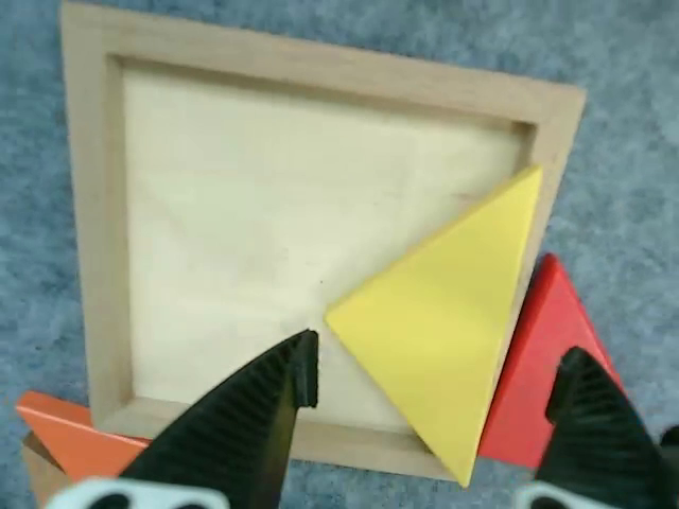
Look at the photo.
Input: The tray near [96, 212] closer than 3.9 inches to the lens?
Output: No.
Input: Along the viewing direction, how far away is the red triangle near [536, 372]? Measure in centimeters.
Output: 13.8 centimeters.
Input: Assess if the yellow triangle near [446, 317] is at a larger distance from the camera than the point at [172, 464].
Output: Yes.
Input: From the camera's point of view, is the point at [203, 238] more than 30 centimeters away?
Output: No.
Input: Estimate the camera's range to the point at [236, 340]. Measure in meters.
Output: 0.145 meters.
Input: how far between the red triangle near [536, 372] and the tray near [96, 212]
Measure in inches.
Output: 5.0 inches.
